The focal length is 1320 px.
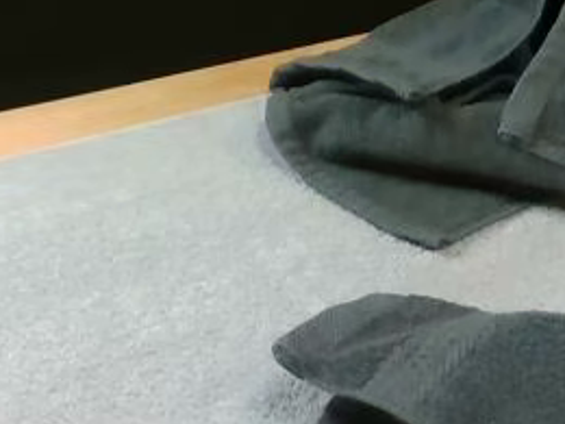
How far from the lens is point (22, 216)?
0.697 metres

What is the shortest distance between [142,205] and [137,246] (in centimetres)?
3.9

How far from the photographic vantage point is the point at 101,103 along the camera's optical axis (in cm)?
81.0

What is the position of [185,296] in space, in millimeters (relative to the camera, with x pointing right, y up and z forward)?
(-46, -40, 636)

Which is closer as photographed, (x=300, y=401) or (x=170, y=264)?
(x=300, y=401)

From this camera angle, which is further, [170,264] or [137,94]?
[137,94]

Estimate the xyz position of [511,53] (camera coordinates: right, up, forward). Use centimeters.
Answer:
(12.0, 8.4, 68.8)

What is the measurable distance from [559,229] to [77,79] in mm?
393

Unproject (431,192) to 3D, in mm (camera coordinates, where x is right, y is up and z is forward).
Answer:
(79, 10, 704)

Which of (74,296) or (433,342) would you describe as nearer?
(433,342)

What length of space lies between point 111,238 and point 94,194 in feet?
0.145

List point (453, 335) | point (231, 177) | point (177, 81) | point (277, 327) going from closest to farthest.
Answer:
point (453, 335) → point (277, 327) → point (231, 177) → point (177, 81)

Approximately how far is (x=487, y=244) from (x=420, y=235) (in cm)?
3.5

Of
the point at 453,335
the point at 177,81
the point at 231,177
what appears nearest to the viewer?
the point at 453,335

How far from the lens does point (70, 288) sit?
64.2 cm

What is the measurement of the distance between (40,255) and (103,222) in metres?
0.040

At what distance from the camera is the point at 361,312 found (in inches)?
22.56

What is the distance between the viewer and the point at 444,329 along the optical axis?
0.518 metres

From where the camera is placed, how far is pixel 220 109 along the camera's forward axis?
0.796 m

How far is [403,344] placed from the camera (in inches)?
20.61

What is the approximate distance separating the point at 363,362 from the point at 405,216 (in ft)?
0.559

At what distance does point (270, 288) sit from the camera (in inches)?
25.24

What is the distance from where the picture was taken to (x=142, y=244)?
67.4 cm
